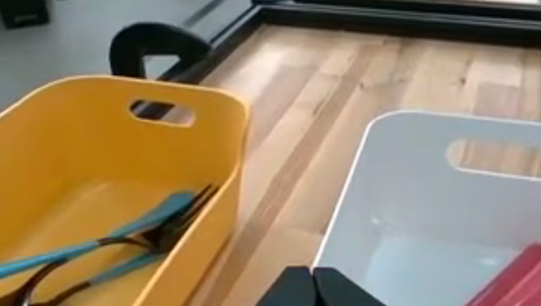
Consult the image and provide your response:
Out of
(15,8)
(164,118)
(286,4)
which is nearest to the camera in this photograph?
(164,118)

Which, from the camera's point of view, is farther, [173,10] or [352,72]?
[173,10]

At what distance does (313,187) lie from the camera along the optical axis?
41.0cm

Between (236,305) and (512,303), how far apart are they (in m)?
0.138

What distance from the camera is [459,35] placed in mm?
615

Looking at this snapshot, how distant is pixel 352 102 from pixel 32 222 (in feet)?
0.905

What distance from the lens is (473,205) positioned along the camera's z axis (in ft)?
1.082

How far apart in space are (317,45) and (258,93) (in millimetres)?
122

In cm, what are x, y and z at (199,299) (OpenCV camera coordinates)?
(-3.9, 8.0, 32.1)

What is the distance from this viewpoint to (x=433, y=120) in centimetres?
31.8

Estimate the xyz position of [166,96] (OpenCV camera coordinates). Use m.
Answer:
(-0.064, -0.034, 0.371)

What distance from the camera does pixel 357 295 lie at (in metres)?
0.089

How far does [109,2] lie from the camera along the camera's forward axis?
365.8cm

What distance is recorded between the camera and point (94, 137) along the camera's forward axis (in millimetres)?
395

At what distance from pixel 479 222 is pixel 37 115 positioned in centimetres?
26.9

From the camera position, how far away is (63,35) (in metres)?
3.216

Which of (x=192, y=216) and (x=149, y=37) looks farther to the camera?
(x=149, y=37)

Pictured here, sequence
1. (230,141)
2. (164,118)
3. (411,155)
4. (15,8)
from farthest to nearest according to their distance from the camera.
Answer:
1. (15,8)
2. (164,118)
3. (230,141)
4. (411,155)

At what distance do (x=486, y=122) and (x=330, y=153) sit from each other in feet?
0.490

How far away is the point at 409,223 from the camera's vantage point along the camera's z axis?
0.345 meters

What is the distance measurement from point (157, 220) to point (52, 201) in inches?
3.01

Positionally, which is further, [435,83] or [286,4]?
[286,4]

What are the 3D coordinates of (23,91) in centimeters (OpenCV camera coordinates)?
(-111.2, -27.4, 267.4)
